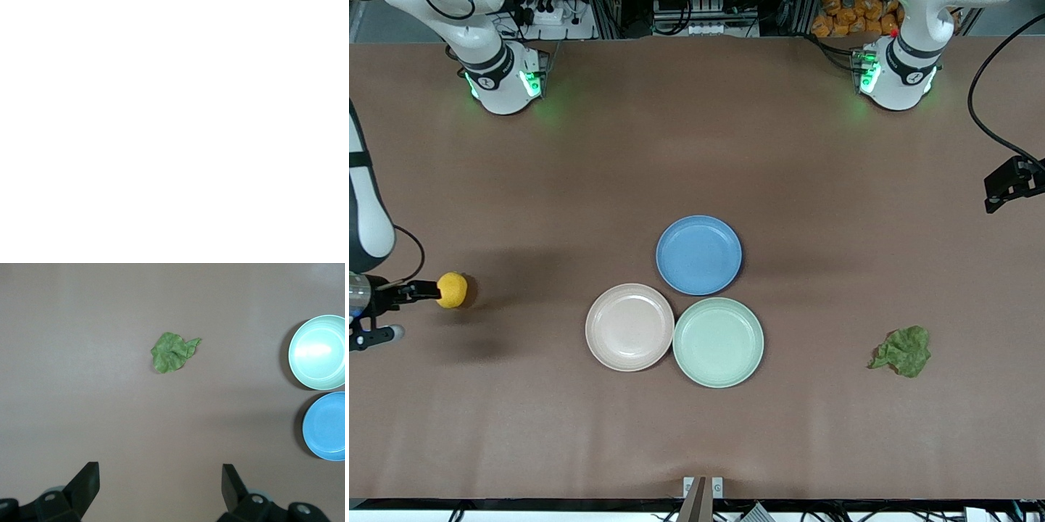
the blue plate near (326, 424) depth estimate - 58.5 cm
camera depth of the green lettuce near (172, 352) - 56.8 cm
depth of the point at (162, 504) - 61.9 cm
range to the point at (293, 388) - 58.5 cm
